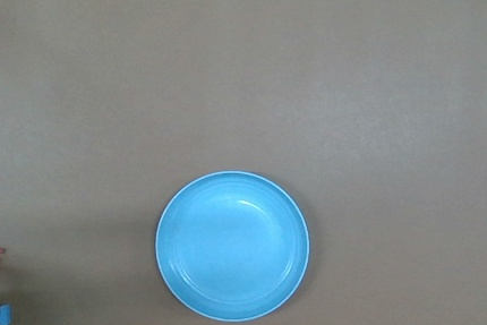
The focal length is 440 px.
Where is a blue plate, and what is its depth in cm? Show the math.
Location: (231, 242)
Edges: (156, 246), (308, 246)
Size in pixels = 308 − 156 = 152 px
Physical size ≈ 19.7 cm
Distance = focal length × physical size / size in pixels = 440 × 19.7 / 152 = 57.0 cm
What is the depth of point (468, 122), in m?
0.578
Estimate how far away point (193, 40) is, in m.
0.563
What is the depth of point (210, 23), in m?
0.561
